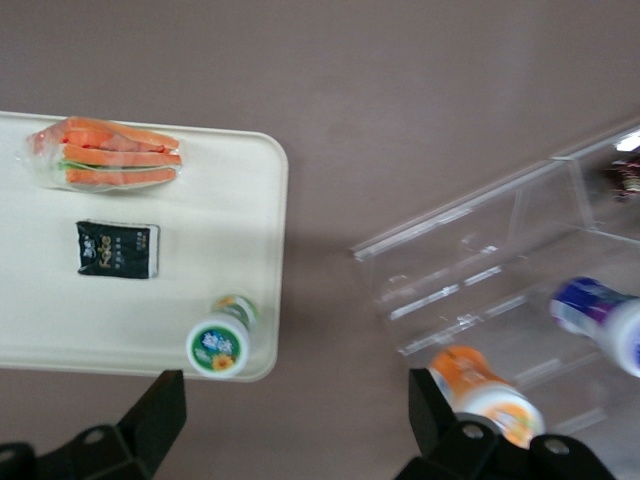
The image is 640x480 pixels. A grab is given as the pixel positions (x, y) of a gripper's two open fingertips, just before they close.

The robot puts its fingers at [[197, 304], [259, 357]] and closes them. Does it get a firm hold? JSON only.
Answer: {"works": true}

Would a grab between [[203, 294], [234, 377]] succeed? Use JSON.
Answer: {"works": true}

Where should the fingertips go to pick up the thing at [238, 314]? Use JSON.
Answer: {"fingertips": [[188, 316], [260, 354]]}

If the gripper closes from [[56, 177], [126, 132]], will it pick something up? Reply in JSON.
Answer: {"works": false, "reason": "slips"}

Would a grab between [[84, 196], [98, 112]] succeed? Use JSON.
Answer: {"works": true}

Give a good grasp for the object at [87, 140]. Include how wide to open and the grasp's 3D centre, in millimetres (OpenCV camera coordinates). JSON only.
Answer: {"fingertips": [[96, 203], [99, 108]], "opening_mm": 85, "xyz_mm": [-206, -76, 347]}

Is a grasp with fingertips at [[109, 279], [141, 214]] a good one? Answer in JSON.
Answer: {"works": true}

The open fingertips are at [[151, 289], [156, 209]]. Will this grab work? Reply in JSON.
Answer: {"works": true}

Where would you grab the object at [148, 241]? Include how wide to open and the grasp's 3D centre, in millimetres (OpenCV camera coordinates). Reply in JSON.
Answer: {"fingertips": [[123, 211], [123, 282]], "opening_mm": 76, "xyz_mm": [-210, 7, 402]}

